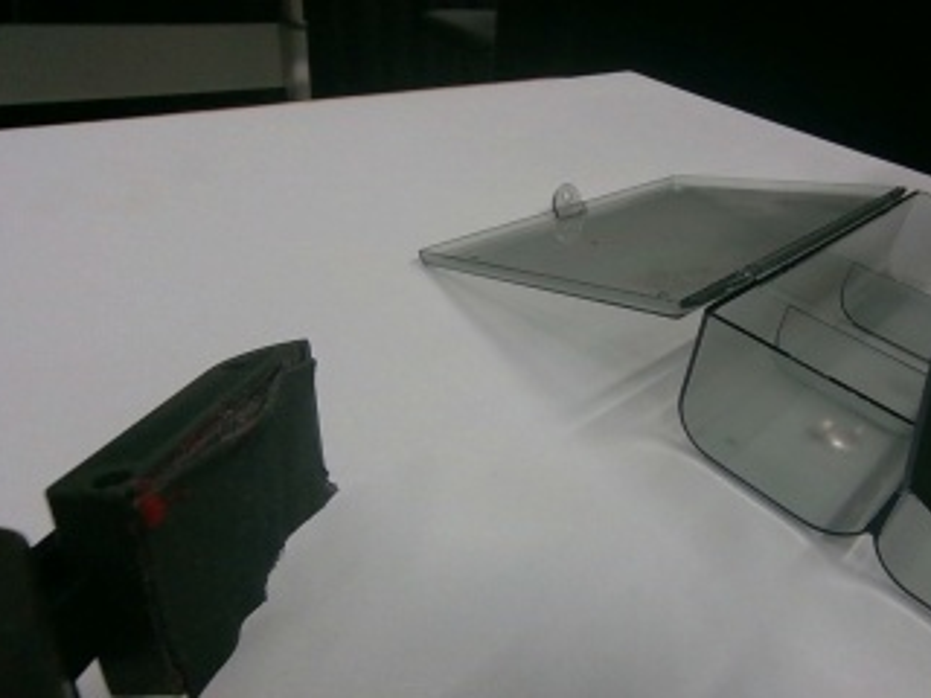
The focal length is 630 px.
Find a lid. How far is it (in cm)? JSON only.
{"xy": [644, 234], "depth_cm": 29.2}
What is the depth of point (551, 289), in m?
0.206
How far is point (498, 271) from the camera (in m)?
0.228
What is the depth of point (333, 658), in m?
0.125
